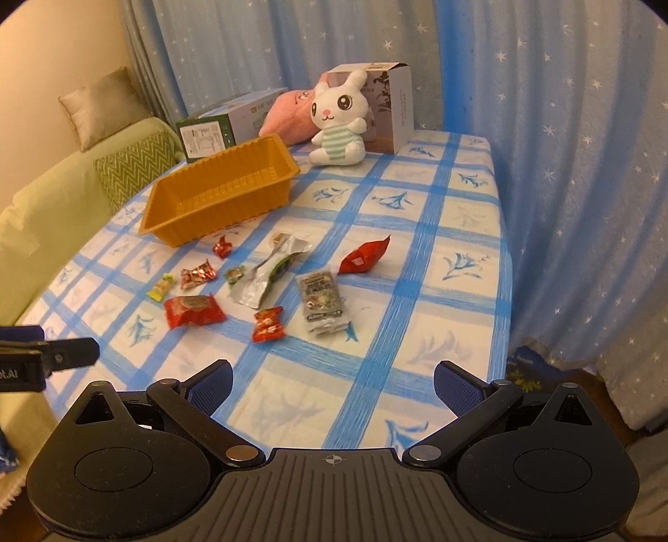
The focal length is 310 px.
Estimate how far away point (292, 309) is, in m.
0.348
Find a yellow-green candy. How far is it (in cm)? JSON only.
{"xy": [162, 288], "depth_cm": 39.7}
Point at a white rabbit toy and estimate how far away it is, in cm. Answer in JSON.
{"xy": [340, 121], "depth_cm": 51.2}
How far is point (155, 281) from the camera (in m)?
0.426
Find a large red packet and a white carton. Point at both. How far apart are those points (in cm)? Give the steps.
Large red packet: pixel (194, 311), depth ≈ 33.2 cm
White carton: pixel (388, 109), depth ≈ 52.5 cm
Gap in the image plane ≈ 45.7 cm
Depth gap = 52.5 − 33.2 = 19.3 cm
Straight-line distance = √(gap in the image plane² + depth gap²) = √(45.7² + 19.3²) = 49.6 cm
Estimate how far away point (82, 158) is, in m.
1.049
